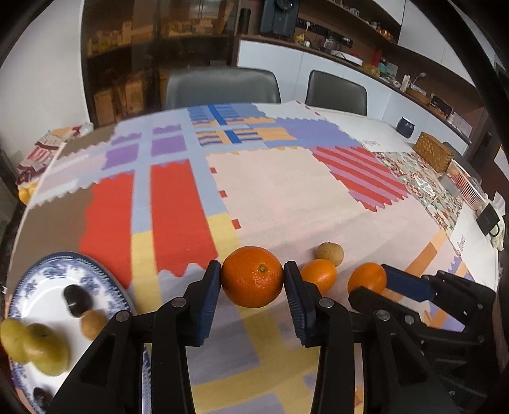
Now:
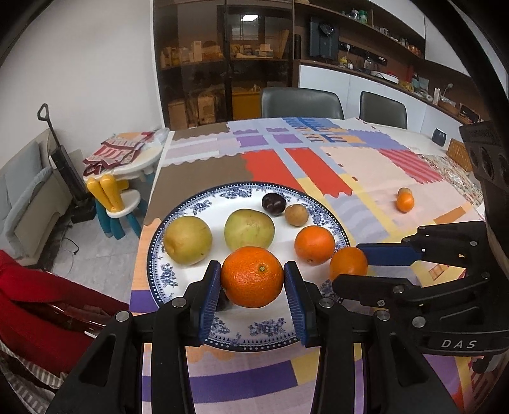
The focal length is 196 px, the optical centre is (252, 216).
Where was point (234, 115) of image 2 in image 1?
[161, 101]
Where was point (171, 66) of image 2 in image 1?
[98, 53]
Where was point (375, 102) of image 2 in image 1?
[328, 83]
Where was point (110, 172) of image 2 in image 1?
[38, 179]
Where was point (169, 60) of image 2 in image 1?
[97, 46]
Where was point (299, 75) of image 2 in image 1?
[238, 52]
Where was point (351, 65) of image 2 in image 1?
[307, 43]
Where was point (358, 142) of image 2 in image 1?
[282, 139]
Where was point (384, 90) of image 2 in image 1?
[343, 71]
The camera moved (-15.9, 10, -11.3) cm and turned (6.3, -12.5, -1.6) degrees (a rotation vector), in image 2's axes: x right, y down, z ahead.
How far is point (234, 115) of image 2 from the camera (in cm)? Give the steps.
In image 1: (161, 101)
Lens distortion: too large to triangulate
Estimated depth ≈ 111.8 cm
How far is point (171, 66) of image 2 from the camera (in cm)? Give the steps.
In image 1: (98, 53)
Lens distortion: too large to triangulate
Estimated depth ≈ 83.4 cm
